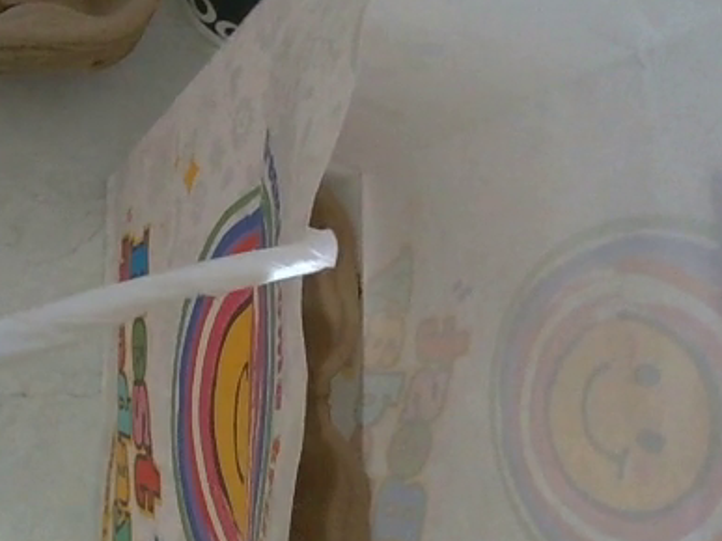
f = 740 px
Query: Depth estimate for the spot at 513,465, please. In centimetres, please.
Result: 24.1 centimetres
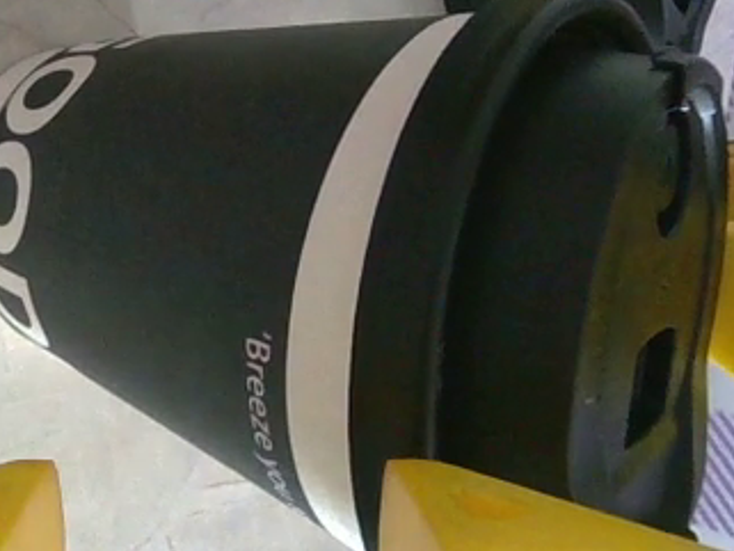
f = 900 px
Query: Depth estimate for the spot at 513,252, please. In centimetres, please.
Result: 10.0 centimetres
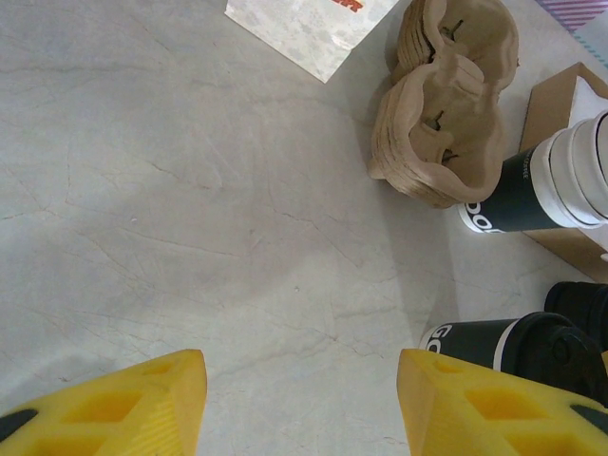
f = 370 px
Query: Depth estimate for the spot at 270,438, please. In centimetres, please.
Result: 28.2 centimetres
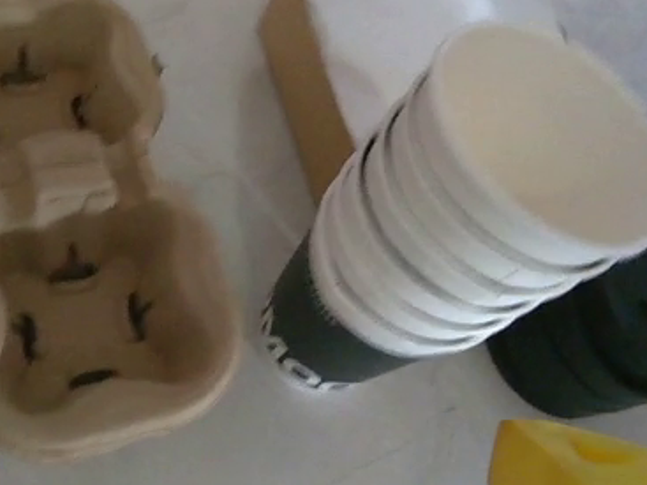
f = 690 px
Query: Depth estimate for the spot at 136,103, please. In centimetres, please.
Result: 30.6 centimetres
